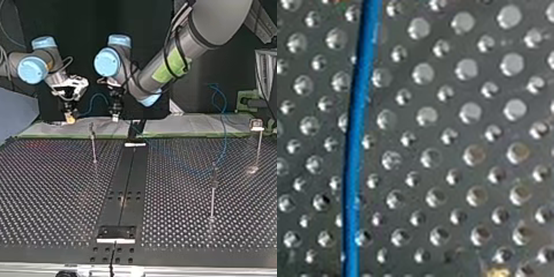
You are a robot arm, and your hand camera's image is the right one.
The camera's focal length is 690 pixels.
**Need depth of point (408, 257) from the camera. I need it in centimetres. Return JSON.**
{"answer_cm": 34.4}

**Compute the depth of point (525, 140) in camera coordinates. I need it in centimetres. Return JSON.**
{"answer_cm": 31.8}

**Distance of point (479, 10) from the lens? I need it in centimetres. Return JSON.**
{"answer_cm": 31.0}

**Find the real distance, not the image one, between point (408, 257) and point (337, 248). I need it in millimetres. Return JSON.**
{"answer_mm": 38}

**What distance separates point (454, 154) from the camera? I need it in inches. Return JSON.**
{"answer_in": 12.9}

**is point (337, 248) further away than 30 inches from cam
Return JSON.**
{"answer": false}

